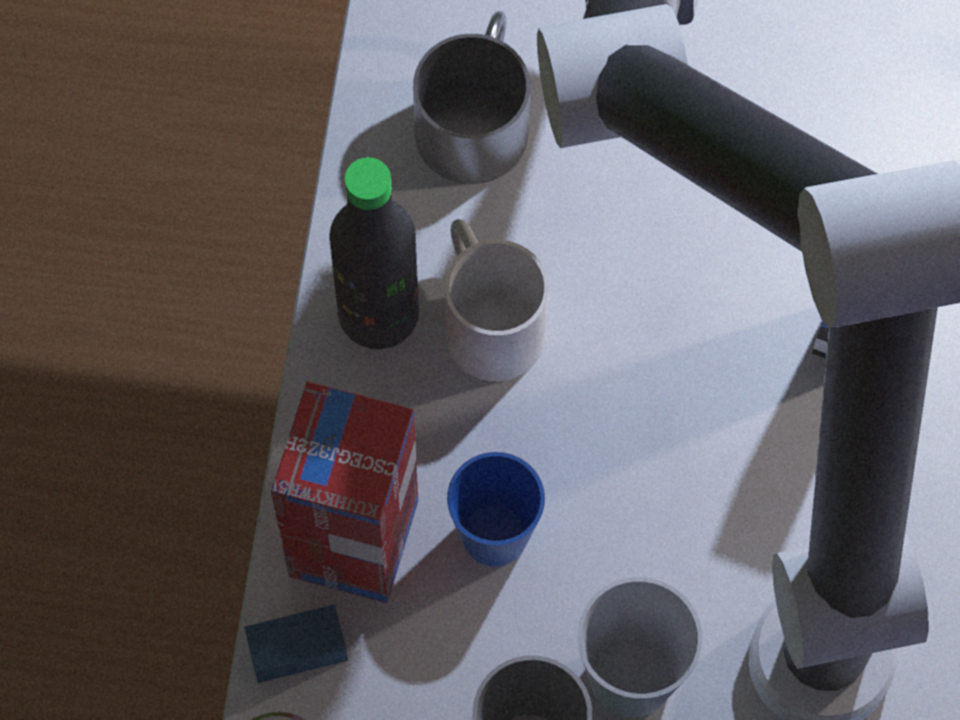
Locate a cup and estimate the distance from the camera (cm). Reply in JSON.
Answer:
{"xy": [495, 506], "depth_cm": 196.2}

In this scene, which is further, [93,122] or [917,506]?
[93,122]

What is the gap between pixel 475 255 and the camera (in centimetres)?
195.3

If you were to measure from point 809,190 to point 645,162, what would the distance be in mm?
608

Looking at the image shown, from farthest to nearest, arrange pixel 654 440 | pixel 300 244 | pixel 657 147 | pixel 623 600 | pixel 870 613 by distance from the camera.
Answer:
pixel 300 244 > pixel 654 440 > pixel 623 600 > pixel 870 613 > pixel 657 147

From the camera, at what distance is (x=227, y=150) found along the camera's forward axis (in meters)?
3.059

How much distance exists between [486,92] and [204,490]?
94.7 cm

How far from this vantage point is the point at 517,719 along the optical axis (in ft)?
6.251

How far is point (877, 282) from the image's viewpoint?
56.77 inches

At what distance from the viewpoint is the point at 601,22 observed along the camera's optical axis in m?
1.703

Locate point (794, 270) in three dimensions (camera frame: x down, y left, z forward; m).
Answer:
(-0.066, -0.233, 2.034)

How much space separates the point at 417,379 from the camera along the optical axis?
200.1 cm

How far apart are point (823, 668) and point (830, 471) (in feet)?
0.829

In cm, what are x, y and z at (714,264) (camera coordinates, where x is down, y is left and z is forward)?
(-7.1, -17.4, 203.6)

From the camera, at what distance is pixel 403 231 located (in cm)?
187.1

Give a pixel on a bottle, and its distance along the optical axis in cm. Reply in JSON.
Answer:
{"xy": [374, 260], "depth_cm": 187.0}

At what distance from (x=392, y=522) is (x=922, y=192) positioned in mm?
525

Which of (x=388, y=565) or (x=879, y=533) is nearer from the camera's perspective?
(x=879, y=533)

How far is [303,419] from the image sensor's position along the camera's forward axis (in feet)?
5.860
